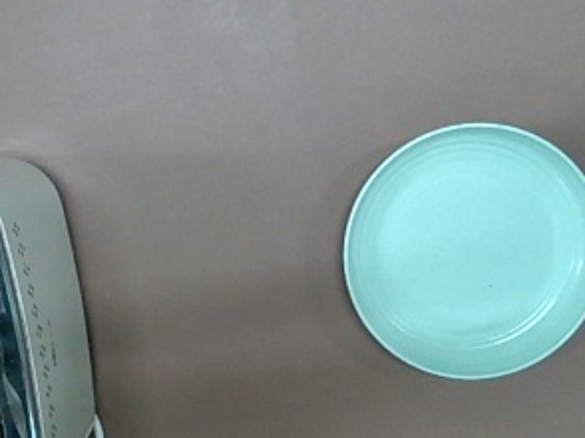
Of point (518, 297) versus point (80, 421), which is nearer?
point (80, 421)

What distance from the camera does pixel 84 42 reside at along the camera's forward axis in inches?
23.26

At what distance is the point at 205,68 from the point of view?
60.1 cm

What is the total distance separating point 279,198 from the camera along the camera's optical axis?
0.619m

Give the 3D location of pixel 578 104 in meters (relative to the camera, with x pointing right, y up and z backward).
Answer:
(0.217, 0.089, -0.628)

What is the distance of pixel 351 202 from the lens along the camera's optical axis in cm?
62.4

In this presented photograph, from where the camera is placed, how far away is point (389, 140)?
2.034 feet

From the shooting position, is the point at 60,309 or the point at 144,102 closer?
the point at 60,309

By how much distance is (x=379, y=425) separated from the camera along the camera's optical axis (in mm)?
649

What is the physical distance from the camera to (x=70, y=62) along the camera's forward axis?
1.942 feet

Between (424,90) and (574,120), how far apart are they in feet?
0.385

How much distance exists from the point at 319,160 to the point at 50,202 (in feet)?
0.694

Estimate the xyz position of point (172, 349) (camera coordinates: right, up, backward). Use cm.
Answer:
(-9.9, -10.7, -62.7)

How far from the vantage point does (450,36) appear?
24.16 inches

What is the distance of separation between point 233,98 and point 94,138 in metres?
0.115

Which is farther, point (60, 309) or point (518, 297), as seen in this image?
point (518, 297)

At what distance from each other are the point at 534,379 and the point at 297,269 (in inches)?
8.28

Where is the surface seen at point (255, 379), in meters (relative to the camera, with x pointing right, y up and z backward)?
(-0.031, -0.131, -0.636)

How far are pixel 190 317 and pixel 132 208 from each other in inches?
3.97

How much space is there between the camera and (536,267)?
636 mm

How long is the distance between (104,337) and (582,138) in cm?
40.9
